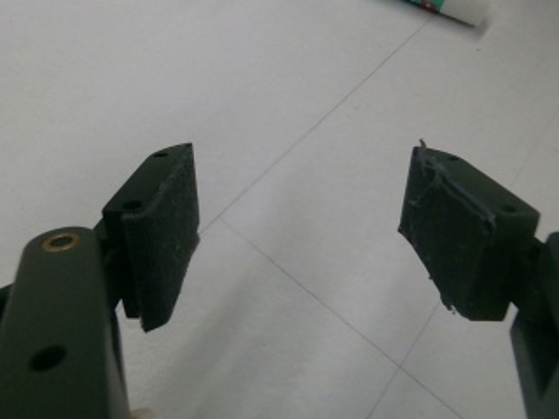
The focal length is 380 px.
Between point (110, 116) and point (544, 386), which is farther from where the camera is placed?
point (110, 116)

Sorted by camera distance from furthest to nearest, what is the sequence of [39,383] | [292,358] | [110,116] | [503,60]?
1. [503,60]
2. [110,116]
3. [292,358]
4. [39,383]

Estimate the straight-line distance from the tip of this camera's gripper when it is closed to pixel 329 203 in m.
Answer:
0.065

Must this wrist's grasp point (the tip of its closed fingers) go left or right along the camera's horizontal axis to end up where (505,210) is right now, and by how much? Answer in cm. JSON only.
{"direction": "right", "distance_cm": 4.3}

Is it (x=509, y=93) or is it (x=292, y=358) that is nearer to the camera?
(x=292, y=358)

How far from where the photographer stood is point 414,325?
0.481 ft

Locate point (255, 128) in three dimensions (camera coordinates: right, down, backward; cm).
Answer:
(-1.2, -4.0, -18.8)

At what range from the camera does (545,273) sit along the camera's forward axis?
2.82 inches

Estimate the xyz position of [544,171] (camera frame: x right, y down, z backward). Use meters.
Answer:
(0.132, -0.019, -0.189)

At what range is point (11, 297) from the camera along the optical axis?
63 millimetres

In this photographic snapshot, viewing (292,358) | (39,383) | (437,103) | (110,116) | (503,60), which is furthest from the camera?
(503,60)

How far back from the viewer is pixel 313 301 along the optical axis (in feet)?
0.487

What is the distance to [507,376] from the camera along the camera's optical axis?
0.140 m

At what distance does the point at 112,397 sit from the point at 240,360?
0.300 ft

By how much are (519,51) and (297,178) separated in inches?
6.79

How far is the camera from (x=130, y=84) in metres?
0.195

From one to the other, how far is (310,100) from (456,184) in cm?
12.5

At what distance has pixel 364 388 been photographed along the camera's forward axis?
134mm

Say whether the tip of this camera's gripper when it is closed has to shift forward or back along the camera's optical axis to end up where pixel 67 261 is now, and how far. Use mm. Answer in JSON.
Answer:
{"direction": "back", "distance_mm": 36}

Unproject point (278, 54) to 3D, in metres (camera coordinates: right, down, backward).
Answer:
(-0.001, -0.088, -0.214)

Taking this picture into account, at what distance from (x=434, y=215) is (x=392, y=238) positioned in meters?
0.069

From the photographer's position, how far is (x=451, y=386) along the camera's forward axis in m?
0.137

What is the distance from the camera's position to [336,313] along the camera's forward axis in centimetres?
14.7

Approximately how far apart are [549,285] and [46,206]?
0.569ft

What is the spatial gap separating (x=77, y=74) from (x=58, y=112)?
27 mm

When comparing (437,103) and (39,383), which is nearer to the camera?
(39,383)

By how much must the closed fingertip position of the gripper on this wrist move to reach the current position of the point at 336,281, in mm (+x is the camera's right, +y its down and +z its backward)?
(19, 34, -45)
